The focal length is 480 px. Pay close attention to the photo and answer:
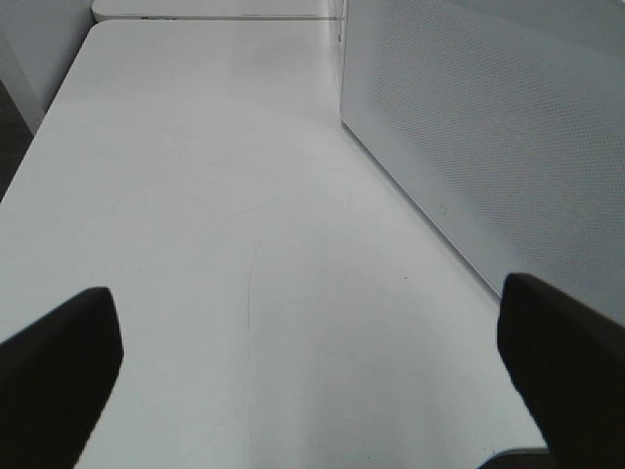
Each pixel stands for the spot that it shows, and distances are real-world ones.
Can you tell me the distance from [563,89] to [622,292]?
0.124m

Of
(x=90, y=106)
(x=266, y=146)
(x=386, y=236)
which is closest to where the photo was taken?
(x=386, y=236)

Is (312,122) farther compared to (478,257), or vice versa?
(312,122)

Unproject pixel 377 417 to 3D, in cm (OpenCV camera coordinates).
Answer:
(4.8, 14.7, 34.9)

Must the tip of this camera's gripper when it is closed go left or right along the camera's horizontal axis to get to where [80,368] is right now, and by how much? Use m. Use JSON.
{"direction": "left", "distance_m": 0.048}

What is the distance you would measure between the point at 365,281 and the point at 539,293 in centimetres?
31.7

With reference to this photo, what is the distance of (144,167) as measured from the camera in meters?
0.509

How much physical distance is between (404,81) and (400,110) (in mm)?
29

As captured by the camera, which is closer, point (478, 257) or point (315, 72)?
point (478, 257)

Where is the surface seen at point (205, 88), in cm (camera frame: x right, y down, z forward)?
(-13.0, -15.4, 59.6)

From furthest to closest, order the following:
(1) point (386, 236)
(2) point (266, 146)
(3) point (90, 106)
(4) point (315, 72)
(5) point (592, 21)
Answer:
(4) point (315, 72)
(3) point (90, 106)
(2) point (266, 146)
(1) point (386, 236)
(5) point (592, 21)

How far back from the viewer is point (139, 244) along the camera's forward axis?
445mm

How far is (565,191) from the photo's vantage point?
0.982 feet

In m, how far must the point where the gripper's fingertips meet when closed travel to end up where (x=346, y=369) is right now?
0.267

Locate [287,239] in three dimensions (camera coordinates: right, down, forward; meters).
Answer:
(-0.022, 0.025, 0.449)

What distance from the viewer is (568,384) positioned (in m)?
0.095

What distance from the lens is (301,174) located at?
1.649ft

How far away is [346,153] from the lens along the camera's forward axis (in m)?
0.523

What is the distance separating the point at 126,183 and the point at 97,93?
0.543ft

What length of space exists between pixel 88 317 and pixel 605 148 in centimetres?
26.8

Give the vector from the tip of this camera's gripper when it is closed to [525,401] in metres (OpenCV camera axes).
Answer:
(0.050, 0.011, -0.009)

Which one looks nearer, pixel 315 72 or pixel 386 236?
pixel 386 236

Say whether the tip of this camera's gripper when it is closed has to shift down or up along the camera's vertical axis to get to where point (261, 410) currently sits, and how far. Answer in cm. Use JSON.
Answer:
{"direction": "down", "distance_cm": 11.1}

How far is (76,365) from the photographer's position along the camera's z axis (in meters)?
0.101

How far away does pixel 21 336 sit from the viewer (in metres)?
0.093

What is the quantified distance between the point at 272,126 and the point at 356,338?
0.271 meters

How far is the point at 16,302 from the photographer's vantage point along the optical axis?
1.336ft
